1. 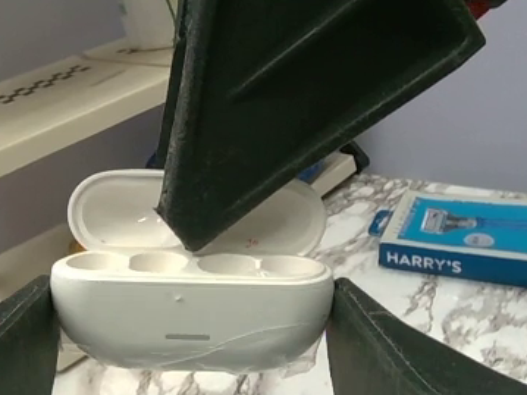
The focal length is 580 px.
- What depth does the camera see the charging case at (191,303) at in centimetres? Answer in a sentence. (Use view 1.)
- The depth of the charging case at (191,303) is 12.6 cm.
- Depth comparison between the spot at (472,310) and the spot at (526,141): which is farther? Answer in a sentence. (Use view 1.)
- For the spot at (472,310) versus the spot at (526,141), the deeper object is the spot at (526,141).
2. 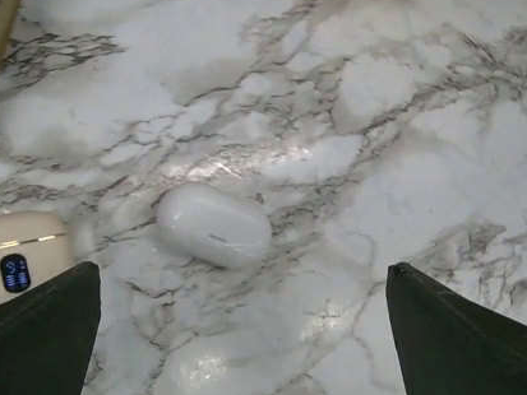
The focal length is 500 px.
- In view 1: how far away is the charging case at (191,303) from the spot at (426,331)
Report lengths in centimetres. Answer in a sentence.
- Taking depth into account, the spot at (426,331) and the charging case at (191,303) are 45.1 cm apart.
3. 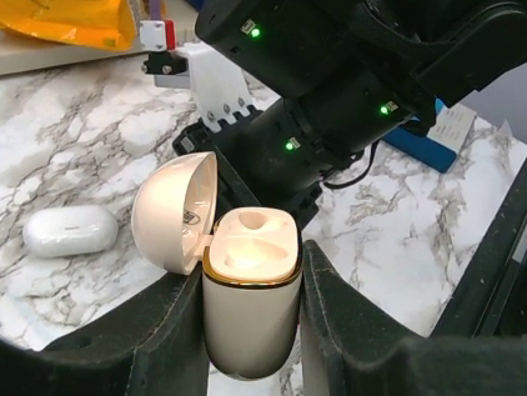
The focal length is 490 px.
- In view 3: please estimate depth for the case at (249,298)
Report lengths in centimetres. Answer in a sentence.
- The case at (249,298) lies at roughly 10.1 cm from the camera.
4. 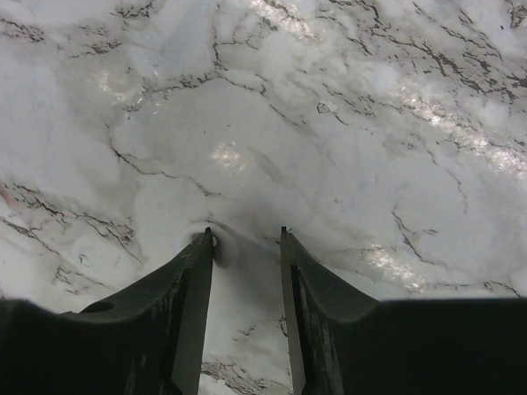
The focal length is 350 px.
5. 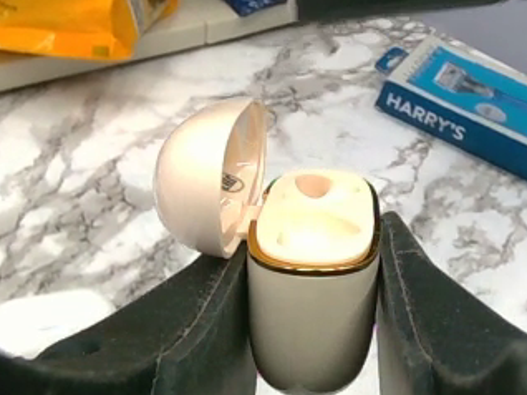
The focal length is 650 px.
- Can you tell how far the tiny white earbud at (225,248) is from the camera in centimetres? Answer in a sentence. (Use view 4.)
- The z-distance from the camera to the tiny white earbud at (225,248) is 16.0 cm.
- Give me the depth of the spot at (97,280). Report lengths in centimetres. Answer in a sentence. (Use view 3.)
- The distance between the lens and the spot at (97,280) is 37.0 cm.
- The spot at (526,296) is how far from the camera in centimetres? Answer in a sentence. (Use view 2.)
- The distance between the camera and the spot at (526,296) comes out to 39.2 cm.
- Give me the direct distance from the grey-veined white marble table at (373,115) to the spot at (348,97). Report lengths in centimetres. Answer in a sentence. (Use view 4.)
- The spot at (348,97) lies at a distance from the grey-veined white marble table at (373,115) of about 1.2 cm.
